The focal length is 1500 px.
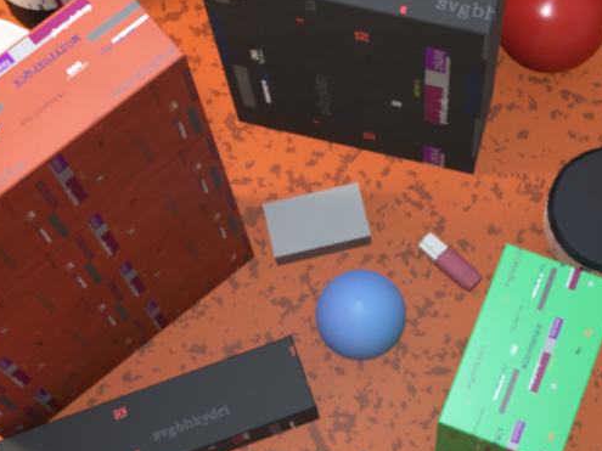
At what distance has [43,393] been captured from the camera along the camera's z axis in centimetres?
90.3

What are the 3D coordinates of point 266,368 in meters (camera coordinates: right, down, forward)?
(-0.021, 0.087, 0.912)

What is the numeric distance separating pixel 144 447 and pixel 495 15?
13.12 inches

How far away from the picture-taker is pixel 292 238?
3.142ft

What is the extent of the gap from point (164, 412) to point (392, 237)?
188 millimetres

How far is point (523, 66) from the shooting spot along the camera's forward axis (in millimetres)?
977

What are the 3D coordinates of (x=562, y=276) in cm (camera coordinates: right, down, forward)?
(13.6, 2.7, 77.7)

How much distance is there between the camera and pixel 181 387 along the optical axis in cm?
91.2

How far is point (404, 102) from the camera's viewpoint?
0.896m

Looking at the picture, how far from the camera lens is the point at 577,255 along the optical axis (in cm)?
92.7

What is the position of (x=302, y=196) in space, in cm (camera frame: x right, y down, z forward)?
(0.1, -1.9, 96.6)

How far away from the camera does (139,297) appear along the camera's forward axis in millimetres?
885

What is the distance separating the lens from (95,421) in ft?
2.984

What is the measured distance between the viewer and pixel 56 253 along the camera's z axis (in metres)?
0.751

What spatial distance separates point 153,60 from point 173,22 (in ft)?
1.197
